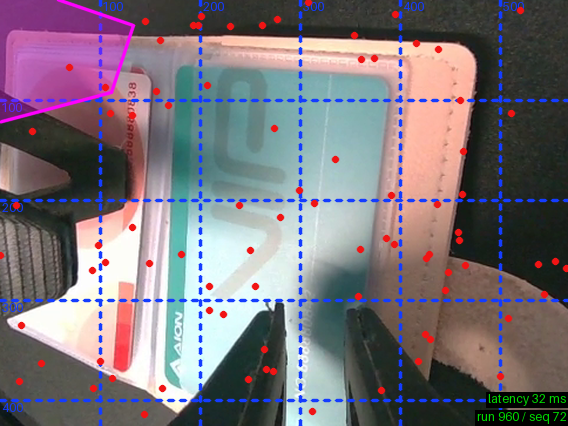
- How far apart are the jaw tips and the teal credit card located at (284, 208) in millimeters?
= 28
